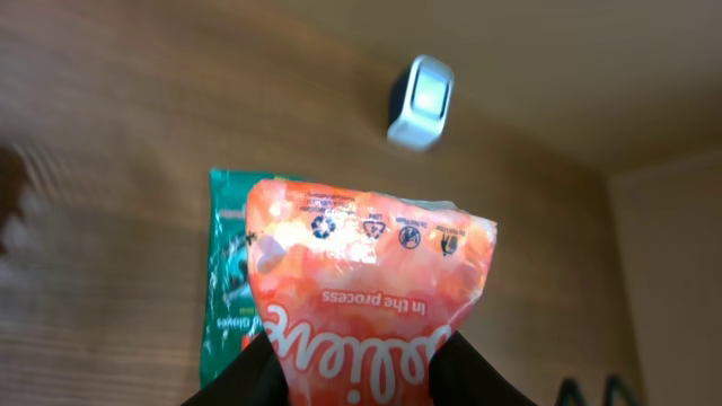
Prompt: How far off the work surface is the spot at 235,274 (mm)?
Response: Its height is 18 millimetres.

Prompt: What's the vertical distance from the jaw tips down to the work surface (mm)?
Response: The tips are 380 millimetres up.

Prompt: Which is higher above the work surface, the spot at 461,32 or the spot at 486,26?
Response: It's the spot at 486,26.

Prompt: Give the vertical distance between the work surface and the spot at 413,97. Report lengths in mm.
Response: Its height is 69 millimetres.

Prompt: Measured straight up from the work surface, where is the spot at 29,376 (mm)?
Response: It's 0 millimetres up.

